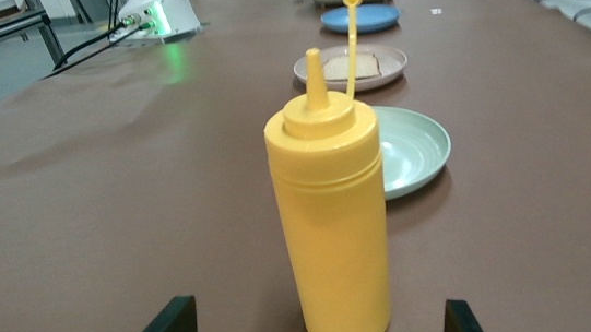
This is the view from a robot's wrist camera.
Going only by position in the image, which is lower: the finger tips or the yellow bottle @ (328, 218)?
the finger tips
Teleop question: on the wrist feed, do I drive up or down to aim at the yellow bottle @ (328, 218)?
up
